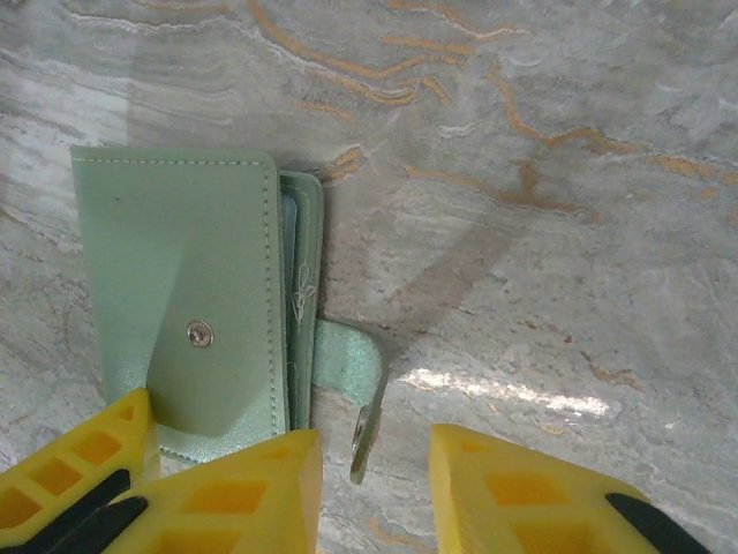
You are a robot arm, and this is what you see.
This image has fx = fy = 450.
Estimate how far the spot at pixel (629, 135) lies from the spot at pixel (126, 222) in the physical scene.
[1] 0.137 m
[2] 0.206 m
1
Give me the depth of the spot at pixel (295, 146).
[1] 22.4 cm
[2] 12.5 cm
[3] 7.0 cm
2
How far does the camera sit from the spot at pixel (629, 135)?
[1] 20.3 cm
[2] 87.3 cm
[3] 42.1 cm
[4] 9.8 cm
4
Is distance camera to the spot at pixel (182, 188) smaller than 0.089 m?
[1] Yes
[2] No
2
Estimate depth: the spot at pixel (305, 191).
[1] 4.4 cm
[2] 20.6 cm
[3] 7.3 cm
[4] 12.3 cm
4
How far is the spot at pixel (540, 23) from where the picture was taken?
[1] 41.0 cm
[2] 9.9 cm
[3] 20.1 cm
2
